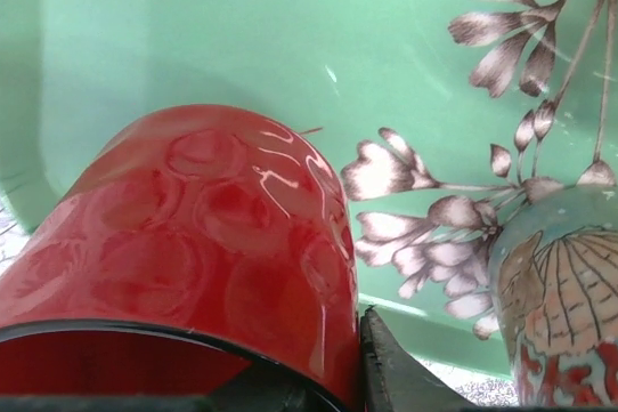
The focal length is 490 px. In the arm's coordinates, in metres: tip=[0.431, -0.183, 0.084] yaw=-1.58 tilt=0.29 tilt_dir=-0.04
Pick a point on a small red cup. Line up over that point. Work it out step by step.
Small red cup: pixel (179, 279)
Where the gripper would land: (340, 318)
Offset right in the image ≈ -0.029 m
Offset up in the image ≈ 0.046 m
Image right, in the arm's axes = (cos(yaw), sin(yaw)) = (cos(-1.58), sin(-1.58)) = (-0.009, -1.000)
Image up, in the arm's axes = (-sin(yaw), cos(yaw)) = (1.000, -0.009)
Move = offset right * image right + offset up * image up = -0.029 * (-0.009, -1.000) + 0.046 * (1.000, -0.009) = (0.046, 0.029) m
Goal = tip + move = (0.431, -0.183) + (0.046, 0.029) = (0.477, -0.154) m
Distance to move = sqrt(0.046^2 + 0.029^2) = 0.054 m
Lined up before moving (within 0.02 m)? 0.054 >= 0.02, so no
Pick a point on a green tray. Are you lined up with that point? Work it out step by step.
Green tray: pixel (326, 51)
Where the gripper would land: (340, 318)
Offset right in the image ≈ -0.005 m
Offset up in the image ≈ 0.064 m
Image right, in the arm's axes = (cos(yaw), sin(yaw)) = (cos(-1.58), sin(-1.58)) = (-0.009, -1.000)
Image up, in the arm's axes = (-sin(yaw), cos(yaw)) = (1.000, -0.009)
Move = offset right * image right + offset up * image up = -0.005 * (-0.009, -1.000) + 0.064 * (1.000, -0.009) = (0.064, 0.004) m
Goal = tip + move = (0.431, -0.183) + (0.064, 0.004) = (0.495, -0.179) m
Distance to move = sqrt(0.064^2 + 0.004^2) = 0.064 m
Lined up (within 0.02 m)? 0.064 >= 0.02, so no
